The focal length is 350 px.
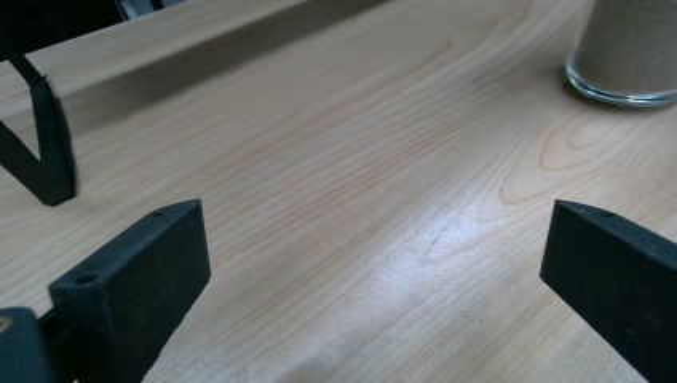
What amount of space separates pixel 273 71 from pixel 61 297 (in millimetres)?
253

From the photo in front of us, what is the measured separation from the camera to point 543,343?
0.117 metres

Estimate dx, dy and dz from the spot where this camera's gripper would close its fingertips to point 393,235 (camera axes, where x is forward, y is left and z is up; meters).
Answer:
(0.042, -0.015, -0.012)

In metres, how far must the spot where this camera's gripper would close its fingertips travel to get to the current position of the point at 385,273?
0.041

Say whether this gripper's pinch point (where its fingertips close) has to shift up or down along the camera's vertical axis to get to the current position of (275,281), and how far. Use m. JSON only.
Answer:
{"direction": "down", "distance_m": 0.030}

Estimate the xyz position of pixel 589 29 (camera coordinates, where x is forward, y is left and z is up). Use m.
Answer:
(0.194, -0.142, 0.092)

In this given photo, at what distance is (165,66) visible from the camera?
315 mm

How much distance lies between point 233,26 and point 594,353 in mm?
393

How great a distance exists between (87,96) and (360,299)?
0.295m

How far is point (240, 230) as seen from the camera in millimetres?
168

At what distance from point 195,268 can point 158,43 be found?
0.356 metres

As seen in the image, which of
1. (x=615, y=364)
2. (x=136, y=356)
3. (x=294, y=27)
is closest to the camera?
(x=136, y=356)

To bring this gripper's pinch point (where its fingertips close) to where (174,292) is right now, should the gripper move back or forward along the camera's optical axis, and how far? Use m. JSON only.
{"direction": "back", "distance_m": 0.037}

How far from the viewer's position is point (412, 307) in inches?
5.19

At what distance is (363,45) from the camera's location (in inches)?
11.63

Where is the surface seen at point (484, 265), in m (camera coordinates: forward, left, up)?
(0.140, -0.059, -0.030)

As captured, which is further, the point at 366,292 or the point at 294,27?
the point at 294,27

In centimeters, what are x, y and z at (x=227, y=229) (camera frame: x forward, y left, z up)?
(17.0, 5.4, -1.8)

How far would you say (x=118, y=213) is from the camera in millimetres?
187

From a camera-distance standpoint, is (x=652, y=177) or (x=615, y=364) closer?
(x=615, y=364)

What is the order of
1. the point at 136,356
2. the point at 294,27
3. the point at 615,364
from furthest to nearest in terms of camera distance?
the point at 294,27, the point at 615,364, the point at 136,356

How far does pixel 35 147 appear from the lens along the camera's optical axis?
0.245m

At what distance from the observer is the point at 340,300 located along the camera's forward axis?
0.450 feet

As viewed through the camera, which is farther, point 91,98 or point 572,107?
point 91,98

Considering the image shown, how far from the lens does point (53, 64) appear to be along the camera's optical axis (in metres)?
0.348

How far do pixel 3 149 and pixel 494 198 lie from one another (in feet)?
0.794

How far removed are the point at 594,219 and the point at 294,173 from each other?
0.143m
